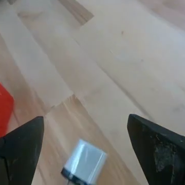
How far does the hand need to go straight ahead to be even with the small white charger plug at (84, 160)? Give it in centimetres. 1.3cm.
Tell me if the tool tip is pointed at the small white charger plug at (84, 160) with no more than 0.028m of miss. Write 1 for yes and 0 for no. 0
